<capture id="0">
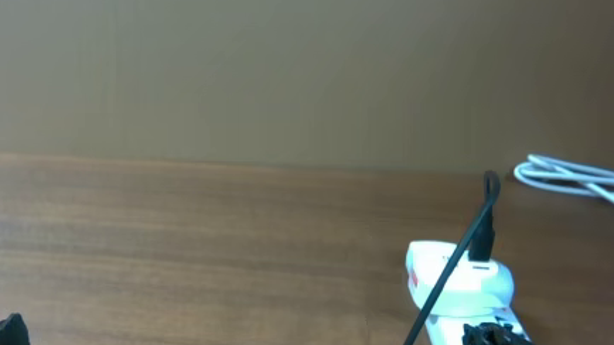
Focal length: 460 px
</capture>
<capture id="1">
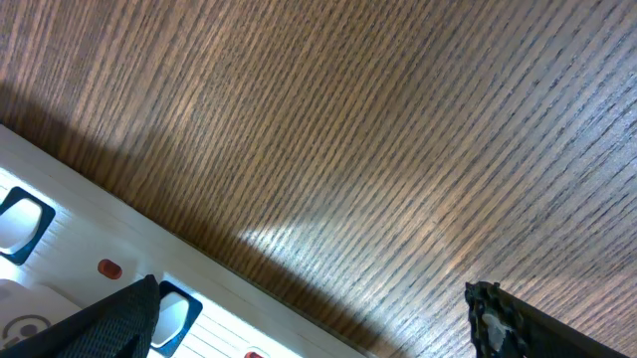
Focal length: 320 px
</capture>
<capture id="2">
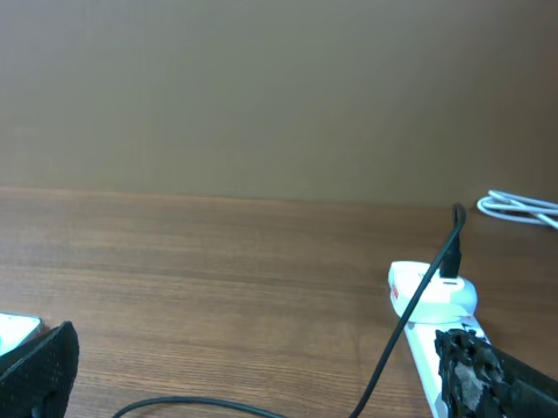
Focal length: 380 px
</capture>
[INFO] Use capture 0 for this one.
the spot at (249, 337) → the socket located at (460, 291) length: 0.16 m
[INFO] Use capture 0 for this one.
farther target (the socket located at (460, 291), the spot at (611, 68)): The spot at (611, 68)
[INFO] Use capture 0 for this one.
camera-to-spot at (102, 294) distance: 0.37 m
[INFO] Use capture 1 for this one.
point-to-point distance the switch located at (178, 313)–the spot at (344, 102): 0.08 m
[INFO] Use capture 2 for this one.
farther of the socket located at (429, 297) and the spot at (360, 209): The spot at (360, 209)
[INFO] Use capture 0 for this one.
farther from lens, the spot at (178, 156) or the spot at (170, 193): The spot at (178, 156)
